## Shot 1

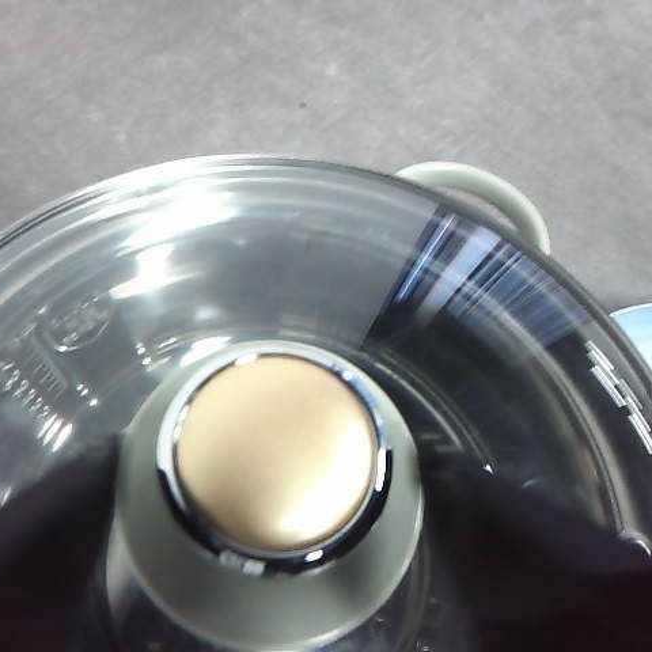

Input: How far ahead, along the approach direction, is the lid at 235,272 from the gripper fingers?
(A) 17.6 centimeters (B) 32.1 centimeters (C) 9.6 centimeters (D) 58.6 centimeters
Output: (C)
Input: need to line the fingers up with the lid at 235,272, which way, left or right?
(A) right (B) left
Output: (B)
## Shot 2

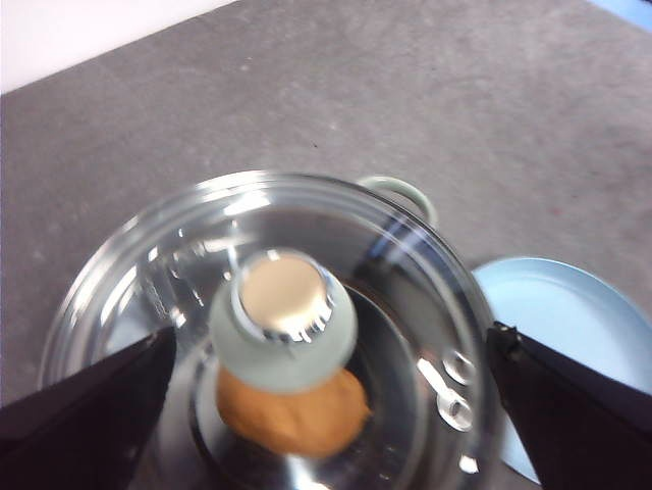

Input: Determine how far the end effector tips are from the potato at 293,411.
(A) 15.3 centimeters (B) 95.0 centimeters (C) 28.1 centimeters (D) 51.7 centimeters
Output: (A)
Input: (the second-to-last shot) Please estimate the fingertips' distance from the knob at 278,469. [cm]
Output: 1.2 centimeters
